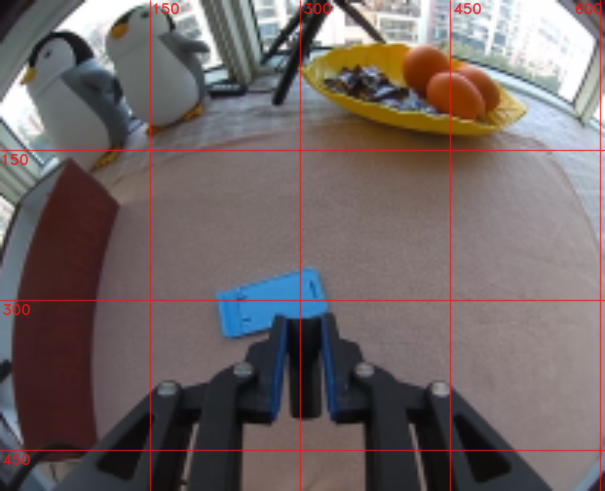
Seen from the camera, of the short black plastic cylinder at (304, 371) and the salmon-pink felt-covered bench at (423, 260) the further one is the salmon-pink felt-covered bench.
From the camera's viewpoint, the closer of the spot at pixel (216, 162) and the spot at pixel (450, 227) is the spot at pixel (450, 227).
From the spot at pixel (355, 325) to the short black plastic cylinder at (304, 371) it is 71 mm.
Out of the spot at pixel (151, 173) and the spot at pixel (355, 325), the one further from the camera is the spot at pixel (151, 173).
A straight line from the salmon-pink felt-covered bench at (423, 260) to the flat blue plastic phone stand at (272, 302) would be 121 mm long.
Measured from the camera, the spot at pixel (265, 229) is 207 mm away.
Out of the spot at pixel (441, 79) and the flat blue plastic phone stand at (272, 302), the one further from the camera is the spot at pixel (441, 79).
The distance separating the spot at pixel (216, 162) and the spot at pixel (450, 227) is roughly 244 mm.
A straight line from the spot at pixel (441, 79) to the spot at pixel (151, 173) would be 369 mm long.
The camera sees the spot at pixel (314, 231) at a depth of 201 mm.
